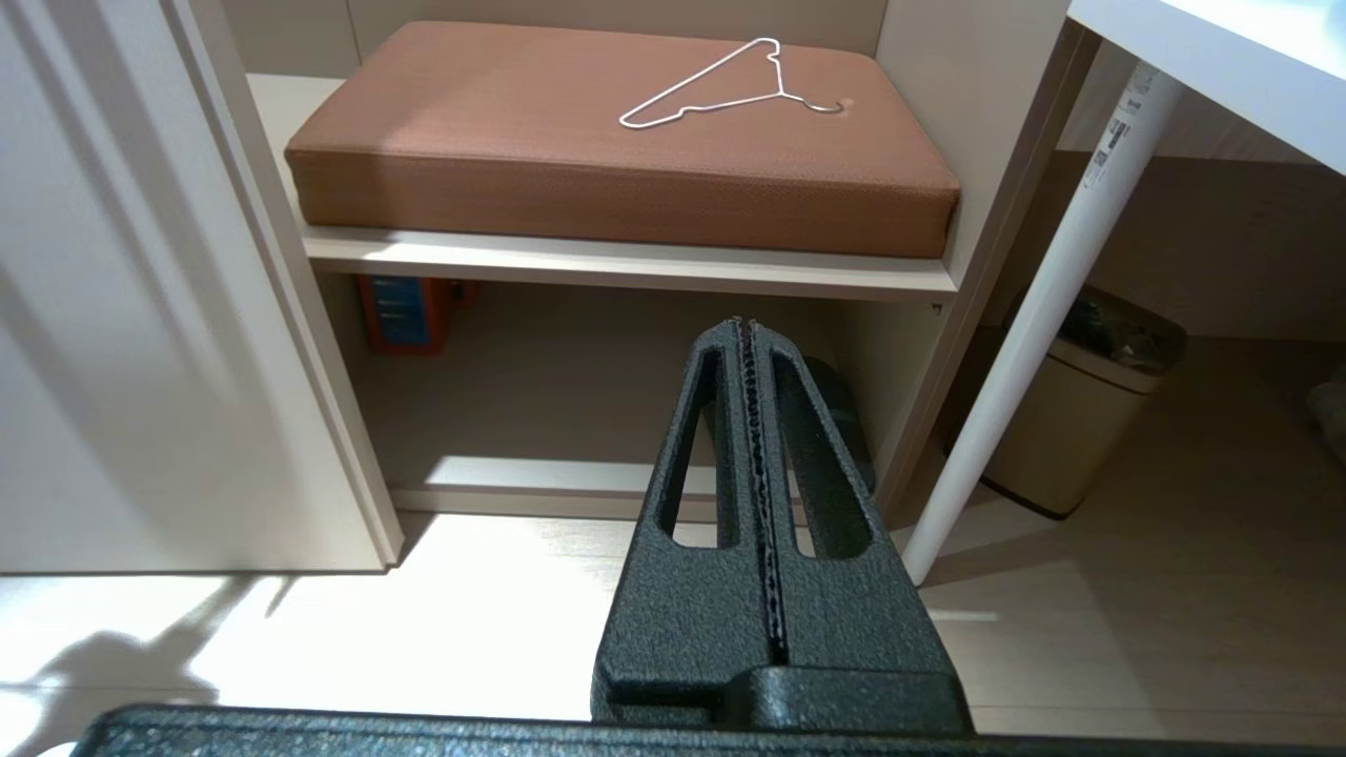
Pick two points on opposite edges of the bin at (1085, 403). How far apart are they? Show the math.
Actual span ≈ 32.7 cm
Opposite edges: (1029, 508), (1139, 307)
Span in pixels = sqrt((1139 - 1029)^2 + (508 - 307)^2) = 229 px
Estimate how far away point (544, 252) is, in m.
0.705
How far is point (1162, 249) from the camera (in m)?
1.257
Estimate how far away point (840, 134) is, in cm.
75.1
